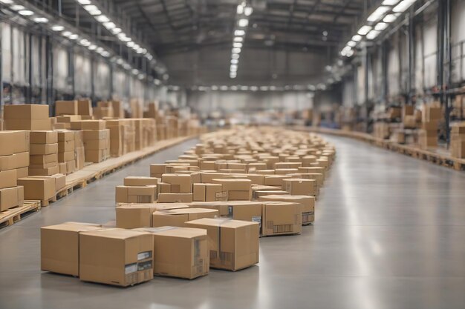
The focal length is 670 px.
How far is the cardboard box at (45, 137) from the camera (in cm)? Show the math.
Endpoints: (29, 137), (57, 137)
Real size ≈ 36.5 cm
Apparent size = 57 - 29 = 28 px
Distance from the camera = focal length × real size / apparent size = 670 × 36.5 / 28 = 873.4 cm
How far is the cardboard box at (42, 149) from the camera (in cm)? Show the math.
Endpoints: (29, 150), (57, 148)
Real size ≈ 36.8 cm
Apparent size = √((57 - 29)² + (150 - 148)²) = 28 px
Distance from the camera = focal length × real size / apparent size = 670 × 36.8 / 28 = 880.6 cm
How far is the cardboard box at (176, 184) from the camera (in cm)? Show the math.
Endpoints: (161, 182), (192, 183)
Real size ≈ 35.6 cm
Apparent size = √((192 - 161)² + (183 - 182)²) = 31 px
Distance from the camera = focal length × real size / apparent size = 670 × 35.6 / 31 = 769.4 cm
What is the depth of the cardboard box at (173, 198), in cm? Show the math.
Endpoints: (157, 198), (192, 198)
Real size ≈ 38.1 cm
Apparent size = 192 - 157 = 35 px
Distance from the camera = focal length × real size / apparent size = 670 × 38.1 / 35 = 729.3 cm
